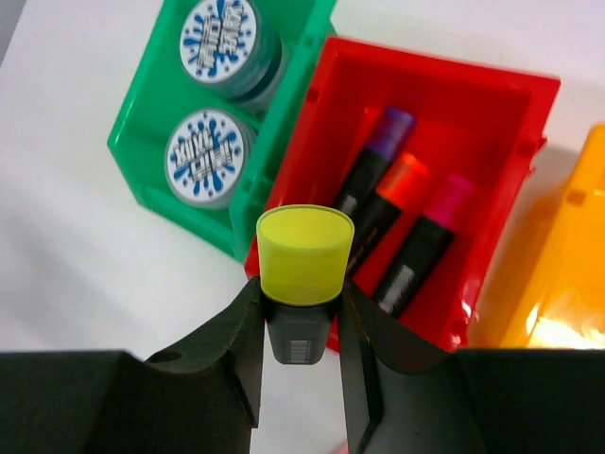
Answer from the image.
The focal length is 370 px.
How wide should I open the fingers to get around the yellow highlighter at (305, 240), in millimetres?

26 mm.

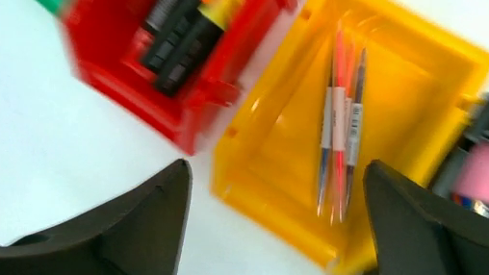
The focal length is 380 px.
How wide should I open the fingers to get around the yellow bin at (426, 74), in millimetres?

124 mm.

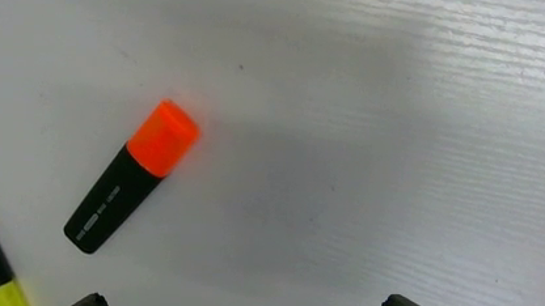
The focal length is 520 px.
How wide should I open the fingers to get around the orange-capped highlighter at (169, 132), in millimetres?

26 mm.

